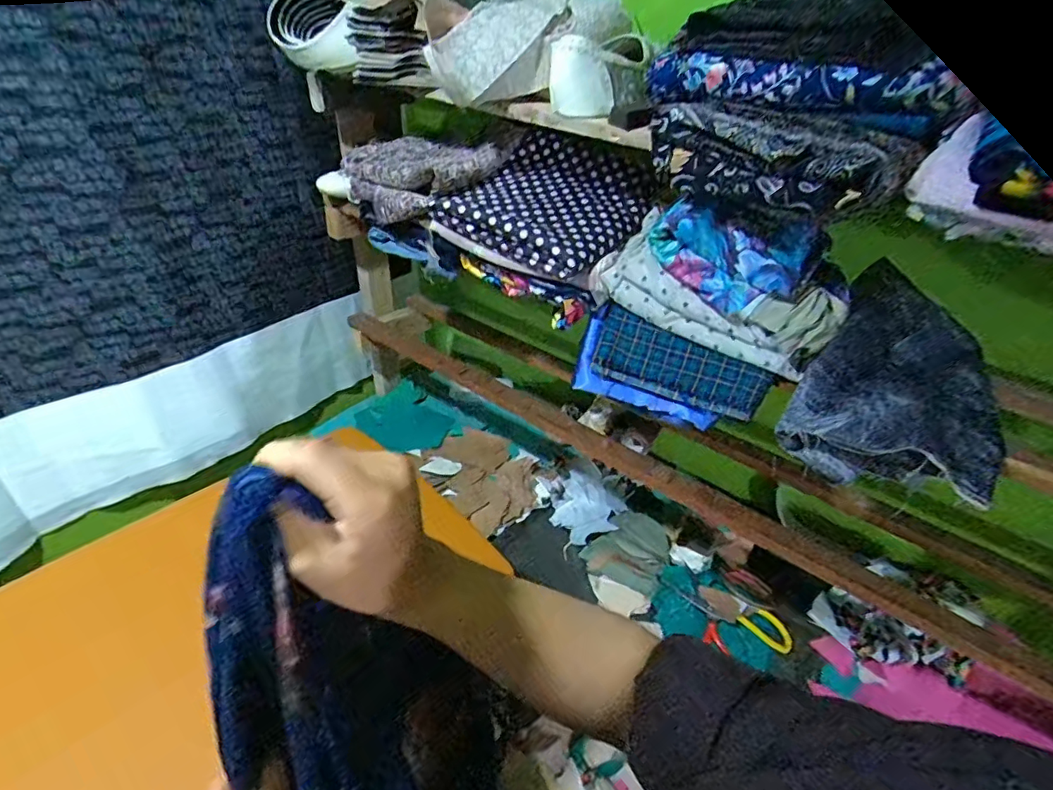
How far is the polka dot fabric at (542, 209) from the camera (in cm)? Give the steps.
Opposite edges: (446, 195), (624, 244)
Actual size ≈ 25.2 cm
Size in the image = sqrt((624 - 446)^2 + (244 - 195)^2) = 185 px
Focal length ≈ 540 px
Depth = focal length * actual size / size in the image = 540 * 25.2 / 185 = 73.6 cm
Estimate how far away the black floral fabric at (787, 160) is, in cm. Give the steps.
Opposite edges: (650, 127), (909, 177)
Actual size ≈ 24.6 cm
Size in the image = sqrt((909 - 650)^2 + (177 - 127)^2) = 264 px
Depth = focal length * actual size / size in the image = 540 * 24.6 / 264 = 50.3 cm
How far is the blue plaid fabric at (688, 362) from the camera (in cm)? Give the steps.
Opposite edges: (589, 329), (760, 405)
Actual size ≈ 22.8 cm
Size in the image = sqrt((760 - 589)^2 + (405 - 329)^2) = 187 px
Depth = focal length * actual size / size in the image = 540 * 22.8 / 187 = 65.8 cm
